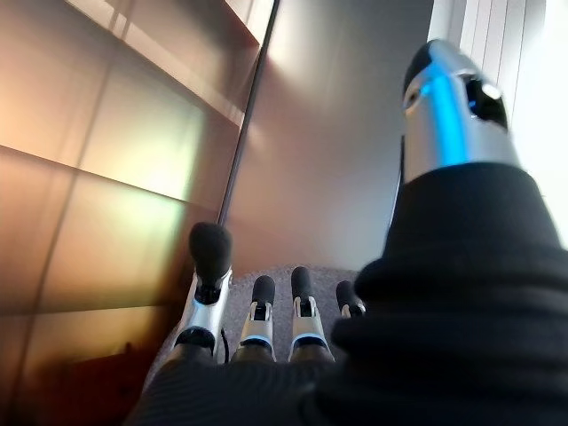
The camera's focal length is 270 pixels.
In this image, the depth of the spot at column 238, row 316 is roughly 68.2 cm.
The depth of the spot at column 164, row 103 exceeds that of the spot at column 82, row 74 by 21.6 cm.
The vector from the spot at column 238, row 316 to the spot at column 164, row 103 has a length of 83.5 cm.
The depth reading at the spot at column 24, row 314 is 78.6 cm.
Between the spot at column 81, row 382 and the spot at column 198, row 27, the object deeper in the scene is the spot at column 198, row 27.
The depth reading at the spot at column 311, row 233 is 108.0 cm.
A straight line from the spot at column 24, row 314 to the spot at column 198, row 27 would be 116.8 cm long.
